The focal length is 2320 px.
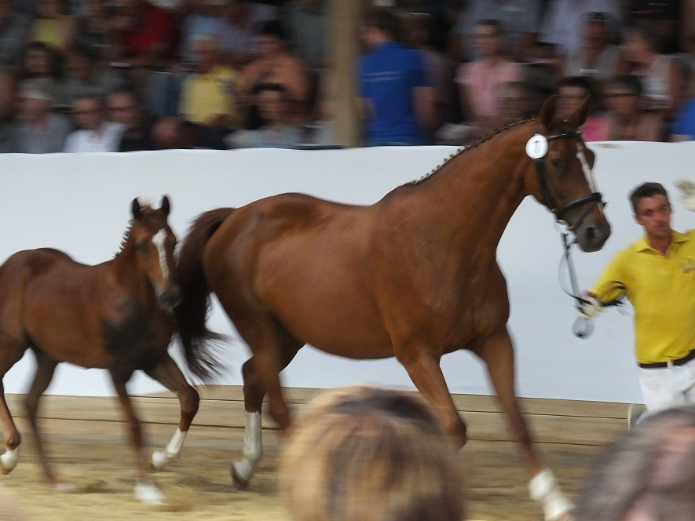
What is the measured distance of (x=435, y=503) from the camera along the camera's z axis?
2923 mm

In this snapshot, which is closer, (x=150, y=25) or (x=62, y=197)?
(x=62, y=197)

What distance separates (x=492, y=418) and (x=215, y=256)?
5.82 ft

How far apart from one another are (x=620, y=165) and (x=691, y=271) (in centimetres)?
150

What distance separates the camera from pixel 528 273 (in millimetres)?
12102

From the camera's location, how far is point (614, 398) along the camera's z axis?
11809mm

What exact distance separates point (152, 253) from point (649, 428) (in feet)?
28.9

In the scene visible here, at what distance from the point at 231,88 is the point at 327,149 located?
6.07 ft

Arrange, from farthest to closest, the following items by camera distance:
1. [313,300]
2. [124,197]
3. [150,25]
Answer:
1. [150,25]
2. [124,197]
3. [313,300]

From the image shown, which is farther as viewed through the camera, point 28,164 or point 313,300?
point 28,164

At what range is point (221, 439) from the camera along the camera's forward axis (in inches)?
558

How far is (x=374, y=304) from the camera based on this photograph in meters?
11.2

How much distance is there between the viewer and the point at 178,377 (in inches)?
470

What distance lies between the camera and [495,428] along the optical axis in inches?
505

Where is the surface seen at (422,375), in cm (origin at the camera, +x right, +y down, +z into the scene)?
(34, 52, 1043)

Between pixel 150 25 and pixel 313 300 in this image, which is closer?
pixel 313 300

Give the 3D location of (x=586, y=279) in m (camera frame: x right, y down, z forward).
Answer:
(1.21, 0.10, 11.76)

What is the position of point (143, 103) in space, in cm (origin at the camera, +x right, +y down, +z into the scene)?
(-138, -106, 1570)

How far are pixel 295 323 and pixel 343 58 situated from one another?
239 centimetres

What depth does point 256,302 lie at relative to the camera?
1225 cm

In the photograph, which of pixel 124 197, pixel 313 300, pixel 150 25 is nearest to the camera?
pixel 313 300

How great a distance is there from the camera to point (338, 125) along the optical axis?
13.4 metres

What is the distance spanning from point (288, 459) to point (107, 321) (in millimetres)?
8745
